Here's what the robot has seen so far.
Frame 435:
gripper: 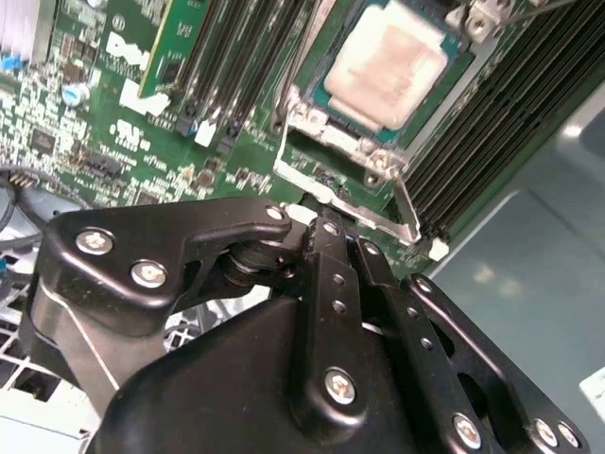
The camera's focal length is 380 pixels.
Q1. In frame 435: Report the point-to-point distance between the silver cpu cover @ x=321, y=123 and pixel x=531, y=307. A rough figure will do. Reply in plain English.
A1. The silver cpu cover @ x=321, y=123 and pixel x=531, y=307 sit about 122 millimetres from each other.

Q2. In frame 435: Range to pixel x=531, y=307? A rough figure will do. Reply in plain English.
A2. Along the camera's viewing axis, pixel x=531, y=307 is 156 millimetres out.

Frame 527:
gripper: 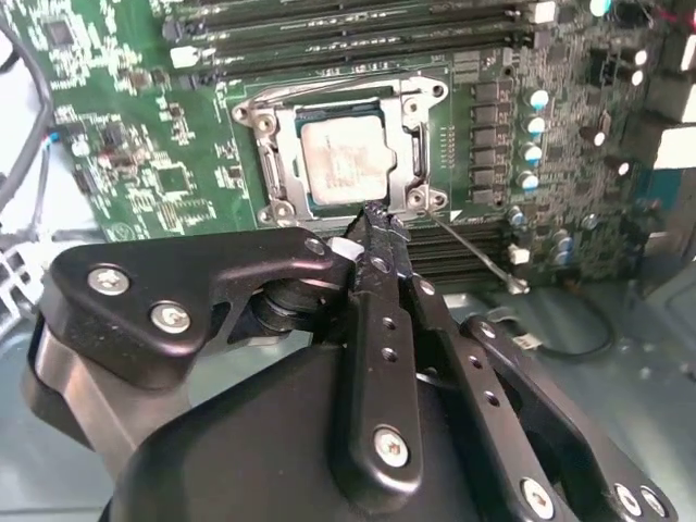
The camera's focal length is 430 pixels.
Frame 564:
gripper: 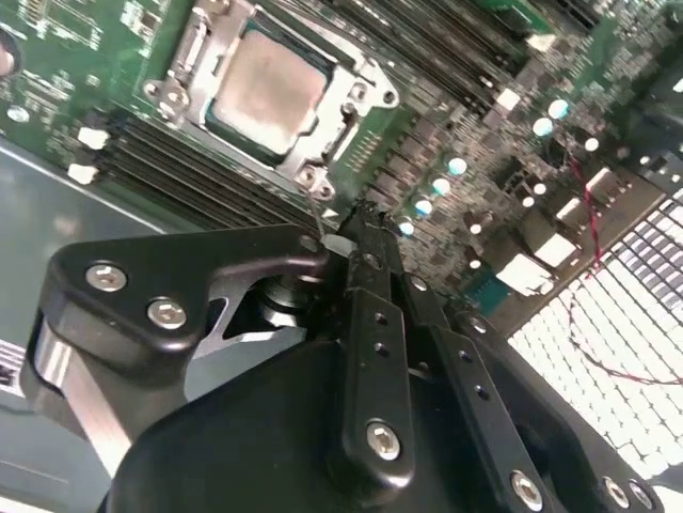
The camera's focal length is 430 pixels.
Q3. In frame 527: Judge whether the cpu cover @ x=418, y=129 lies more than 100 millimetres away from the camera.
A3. Yes.

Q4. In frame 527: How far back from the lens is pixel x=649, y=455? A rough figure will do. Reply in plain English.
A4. The camera's distance to pixel x=649, y=455 comes out to 166 millimetres.

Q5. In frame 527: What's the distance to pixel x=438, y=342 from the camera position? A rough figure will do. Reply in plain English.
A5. Seen from the camera, pixel x=438, y=342 lies at a depth of 97 millimetres.

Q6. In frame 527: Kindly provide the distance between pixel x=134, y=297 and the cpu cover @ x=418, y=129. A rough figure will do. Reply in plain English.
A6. The direct distance between pixel x=134, y=297 and the cpu cover @ x=418, y=129 works out to 170 millimetres.

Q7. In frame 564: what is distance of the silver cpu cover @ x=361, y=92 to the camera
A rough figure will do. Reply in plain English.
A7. The estimated depth of the silver cpu cover @ x=361, y=92 from the camera is 188 millimetres.

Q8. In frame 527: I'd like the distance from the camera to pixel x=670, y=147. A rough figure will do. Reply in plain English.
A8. As far as I can tell, pixel x=670, y=147 is 183 millimetres from the camera.

